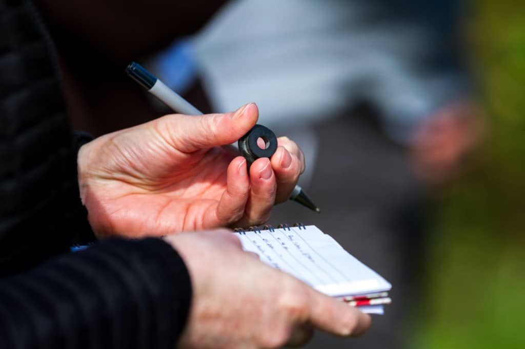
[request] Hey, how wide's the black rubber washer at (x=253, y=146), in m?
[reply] 0.022 m
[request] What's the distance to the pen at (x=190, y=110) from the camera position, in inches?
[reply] 21.3 in
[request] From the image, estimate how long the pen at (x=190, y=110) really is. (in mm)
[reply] 139 mm
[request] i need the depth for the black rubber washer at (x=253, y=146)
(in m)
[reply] 0.515 m
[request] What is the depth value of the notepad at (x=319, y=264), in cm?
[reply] 46.0 cm
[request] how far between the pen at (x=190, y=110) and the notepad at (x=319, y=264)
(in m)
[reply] 0.137 m
